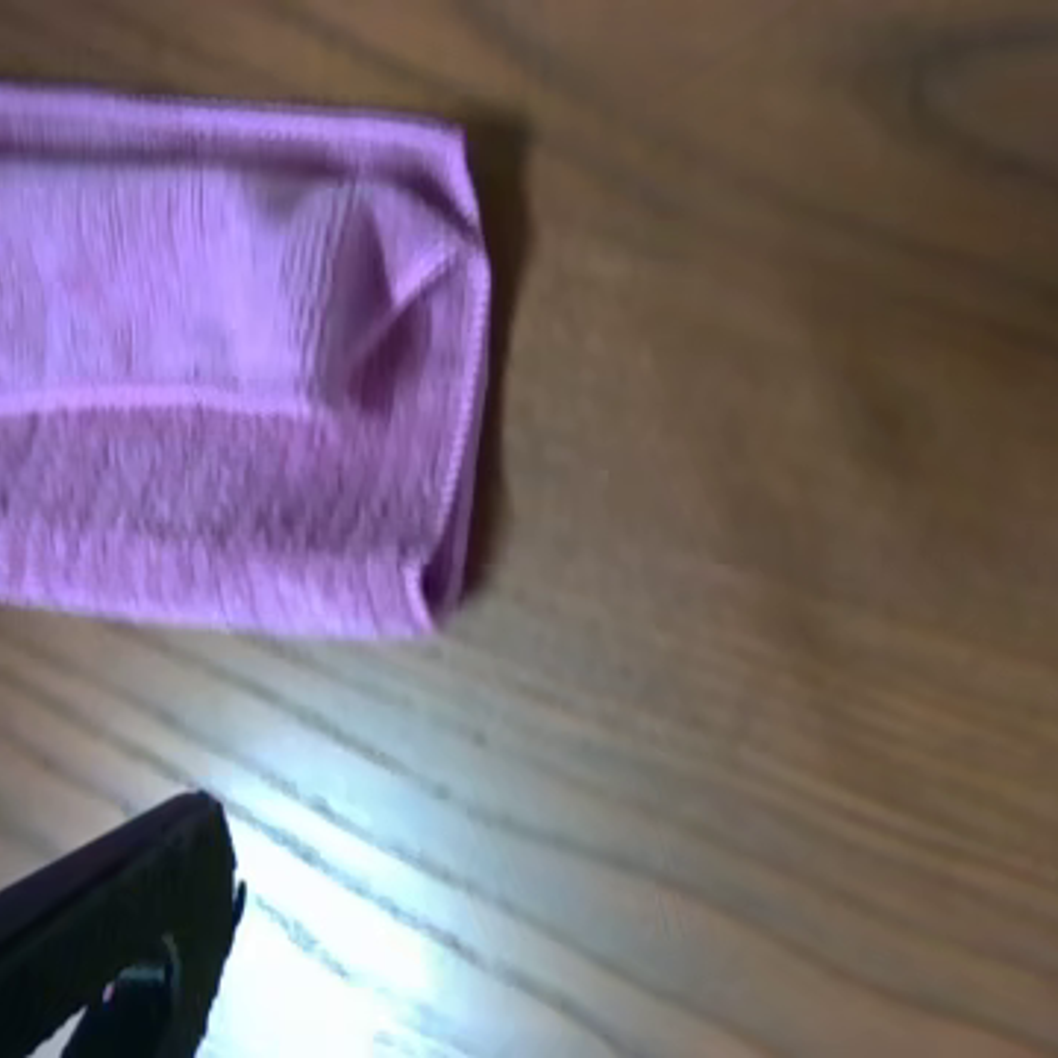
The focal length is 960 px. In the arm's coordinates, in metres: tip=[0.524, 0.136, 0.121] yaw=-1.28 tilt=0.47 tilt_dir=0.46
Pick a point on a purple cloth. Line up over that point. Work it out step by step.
Purple cloth: pixel (104, 310)
Spot straight below the gripper: (697, 692)
Gap right in the image ≈ -0.144 m
Gap up in the image ≈ 0.090 m
Image right, in the arm's axes = (cos(yaw), sin(yaw)) = (cos(-1.28), sin(-1.28)) = (0.287, -0.958)
Image up, in the arm's axes = (-sin(yaw), cos(yaw)) = (0.958, 0.287)
Move = gap right · image right + gap up · image up = -0.144 · (0.287, -0.958) + 0.090 · (0.958, 0.287) = (0.045, 0.164) m
Target = tip + move = (0.524, 0.136) + (0.045, 0.164) = (0.569, 0.300) m
Distance to move = √(0.045² + 0.164²) = 0.170 m
Lined up before moving (within 0.02 m)? 0.170 ≥ 0.02, so no
